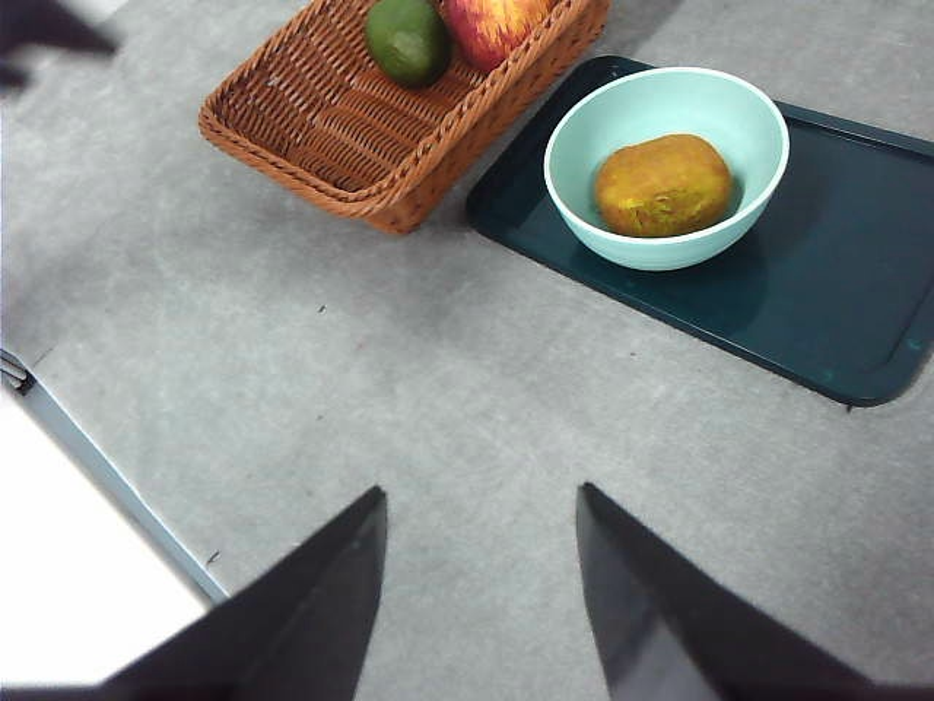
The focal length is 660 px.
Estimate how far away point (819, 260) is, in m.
0.35
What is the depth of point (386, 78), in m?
0.50
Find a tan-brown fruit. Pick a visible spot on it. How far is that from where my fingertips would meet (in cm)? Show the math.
Where the fingertips would meet: pixel (483, 506), depth ≈ 12.3 cm
Tan-brown fruit: pixel (664, 184), depth ≈ 34.0 cm
Ahead = object depth - fingertip depth = 34.0 - 12.3 = 21.7 cm
Right of the fingertips ≈ 9.5 cm
Down from the fingertips ≈ -11.4 cm
Straight-line distance = √(ahead² + right² + down²) = √(21.7² + 9.5² + (-11.4)²) = 26.3 cm
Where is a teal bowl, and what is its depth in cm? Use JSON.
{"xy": [642, 102], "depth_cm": 37.6}
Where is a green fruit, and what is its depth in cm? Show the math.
Position in the image: (406, 38)
Edges: (367, 44), (451, 44)
Span in the image = 451 - 367 = 84 px
True span ≈ 6.0 cm
Distance = focal length · true span / span in the image = 660 · 6.0 / 84 = 47.1 cm
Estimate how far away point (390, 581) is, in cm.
32.4
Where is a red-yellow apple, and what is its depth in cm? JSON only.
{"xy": [489, 22], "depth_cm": 42.1}
